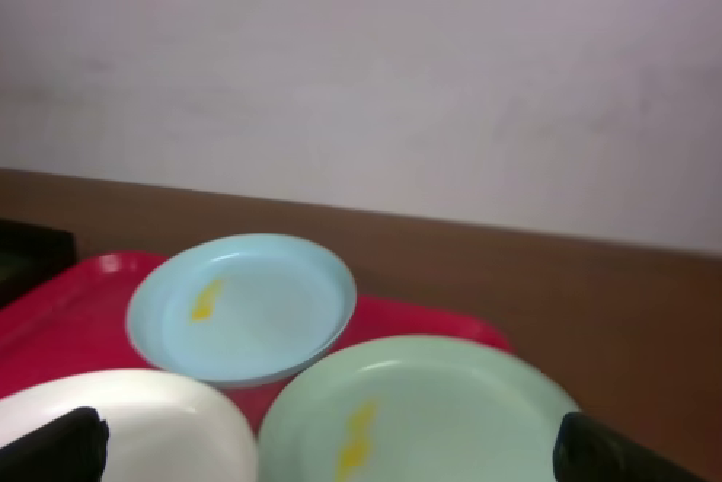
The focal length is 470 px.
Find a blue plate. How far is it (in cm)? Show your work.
Location: (239, 310)
Edges: (128, 310), (352, 310)
Span in the image = 352 − 128 = 224 px
Real span ≈ 18.5 cm
Distance = focal length × real span / span in the image = 470 × 18.5 / 224 = 38.8 cm
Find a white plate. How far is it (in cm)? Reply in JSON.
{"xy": [181, 466], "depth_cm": 28.0}
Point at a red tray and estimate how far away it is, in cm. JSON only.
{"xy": [51, 337], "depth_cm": 39.6}
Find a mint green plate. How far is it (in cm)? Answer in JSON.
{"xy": [437, 412], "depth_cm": 30.7}
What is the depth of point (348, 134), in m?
0.606
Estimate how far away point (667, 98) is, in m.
0.493
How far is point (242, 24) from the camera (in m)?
0.580
